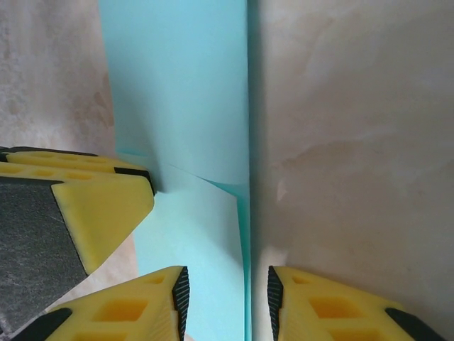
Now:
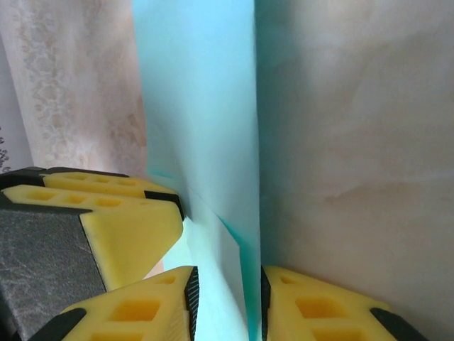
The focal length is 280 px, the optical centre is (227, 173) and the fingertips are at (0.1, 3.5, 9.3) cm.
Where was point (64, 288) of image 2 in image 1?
[37, 258]
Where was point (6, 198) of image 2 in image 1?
out of view
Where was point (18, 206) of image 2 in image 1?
out of view
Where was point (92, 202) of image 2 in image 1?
[63, 175]
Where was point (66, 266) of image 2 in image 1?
[38, 237]
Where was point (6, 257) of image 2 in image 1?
out of view
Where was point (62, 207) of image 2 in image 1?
[32, 179]
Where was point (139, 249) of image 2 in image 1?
[111, 220]
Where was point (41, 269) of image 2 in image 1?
[12, 240]
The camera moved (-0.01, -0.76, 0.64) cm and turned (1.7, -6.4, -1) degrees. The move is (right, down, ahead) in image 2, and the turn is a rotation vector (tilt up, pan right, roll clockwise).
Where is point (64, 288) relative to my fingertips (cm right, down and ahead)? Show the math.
In image 1: (37, 258)
Lens distortion: small
Corrected for the turn = (37, 258) rotated by (-1.7, 6.4, 1) degrees = (77, 258)
Parallax in y = 258 - 288 = -30 px
Pixels from centre = 258 - 173 = 85 px
Depth = (focal length * move down - pixels from centre * move ahead) / parallax = (280 * (-0.76) - 85 * 0.64) / (-30) = (-212.8 - 54.4) / (-30) = -267.2 / (-30) = 8.9 cm
Right of the camera = (x - centre x) * depth / focal length = (64 - 227) * 8.9 / 280 = -5.2 cm
Down from the camera = (y - centre y) * depth / focal length = (288 - 173) * 8.9 / 280 = 3.7 cm
From the fingertips = (right, down, depth) - fingertips = (-5.2, 3.7, 8.9) - (0.1, 3.5, 9.3) = (-5.3, 0.2, -0.4) cm
If I closed now, would that point be between the fingertips? no
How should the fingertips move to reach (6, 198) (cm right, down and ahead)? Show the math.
In image 1: out of view, so can't triangulate
Depth ≈ 9.5 cm
Right of the camera = (x - centre x) * depth / focal length = (6 - 227) * 9.5 / 280 = -7.5 cm
Down from the camera = (y - centre y) * depth / focal length = (198 - 173) * 9.5 / 280 = 0.8 cm
From the fingertips = (right, down, depth) - fingertips = (-7.5, 0.8, 9.5) - (0.1, 3.5, 9.3) = (-7.6, -2.7, 0.2) cm
If I closed now, would that point be between the fingertips? no
